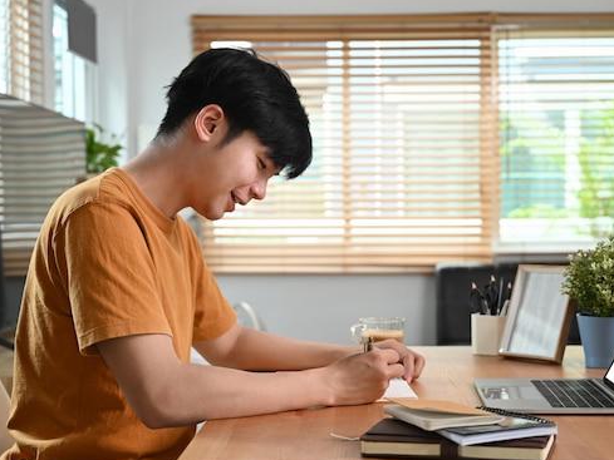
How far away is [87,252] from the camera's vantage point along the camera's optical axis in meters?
1.48

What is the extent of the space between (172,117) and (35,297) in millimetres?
369

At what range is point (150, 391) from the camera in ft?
4.71

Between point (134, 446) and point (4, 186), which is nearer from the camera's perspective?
point (134, 446)

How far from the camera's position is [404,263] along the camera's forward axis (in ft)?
17.8

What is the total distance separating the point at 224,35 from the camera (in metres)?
5.40

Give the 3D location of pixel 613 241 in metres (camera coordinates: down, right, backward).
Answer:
(0.02, 0.63, -2.07)

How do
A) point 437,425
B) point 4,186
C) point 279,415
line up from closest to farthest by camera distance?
point 437,425 → point 279,415 → point 4,186

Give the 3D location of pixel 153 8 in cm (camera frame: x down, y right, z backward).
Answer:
(-119, -82, -542)

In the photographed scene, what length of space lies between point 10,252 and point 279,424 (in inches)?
75.9

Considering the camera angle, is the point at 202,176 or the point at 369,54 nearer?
the point at 202,176

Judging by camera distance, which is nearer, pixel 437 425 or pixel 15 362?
pixel 437 425

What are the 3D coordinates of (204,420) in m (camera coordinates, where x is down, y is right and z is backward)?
(0.28, -0.15, -1.50)

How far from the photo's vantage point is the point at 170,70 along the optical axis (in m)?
5.45

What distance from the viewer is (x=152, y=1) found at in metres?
5.42

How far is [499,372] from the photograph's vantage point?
6.65ft

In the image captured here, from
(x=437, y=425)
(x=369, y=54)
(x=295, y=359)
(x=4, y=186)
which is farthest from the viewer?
(x=369, y=54)

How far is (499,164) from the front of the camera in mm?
5466

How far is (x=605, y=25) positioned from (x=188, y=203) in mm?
4251

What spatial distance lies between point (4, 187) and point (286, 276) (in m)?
2.47

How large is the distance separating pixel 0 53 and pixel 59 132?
16.4 inches

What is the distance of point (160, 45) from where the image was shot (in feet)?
17.8

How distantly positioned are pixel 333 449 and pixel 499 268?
3961 millimetres
